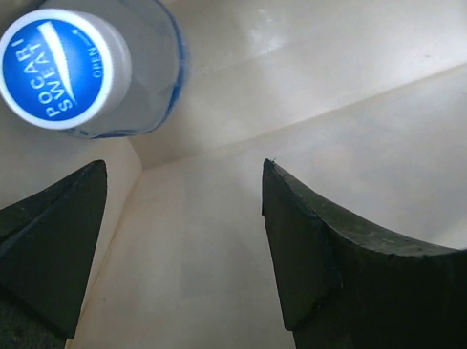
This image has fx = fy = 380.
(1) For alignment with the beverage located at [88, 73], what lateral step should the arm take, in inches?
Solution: left by 0.8
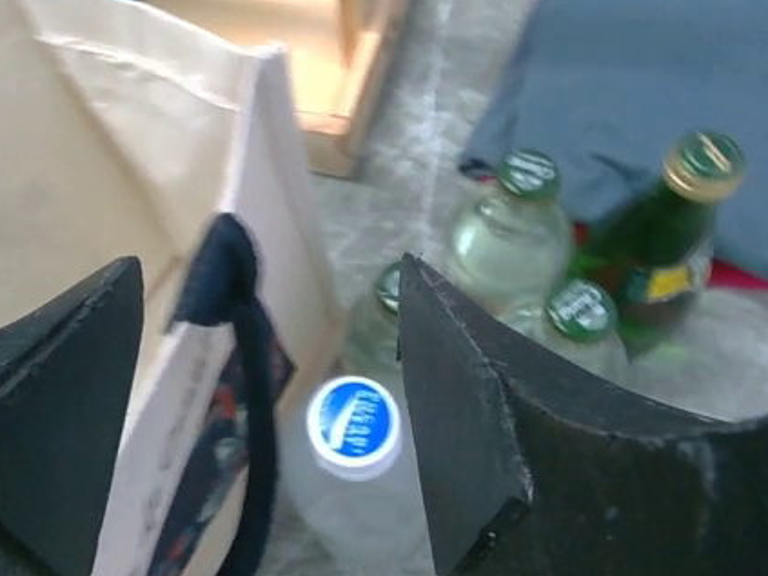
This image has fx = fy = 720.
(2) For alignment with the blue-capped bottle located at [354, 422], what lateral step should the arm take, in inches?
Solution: right by 1.0
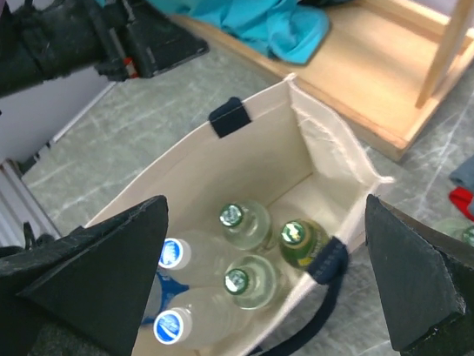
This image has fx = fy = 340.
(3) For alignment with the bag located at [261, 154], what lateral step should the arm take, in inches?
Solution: left by 0.6
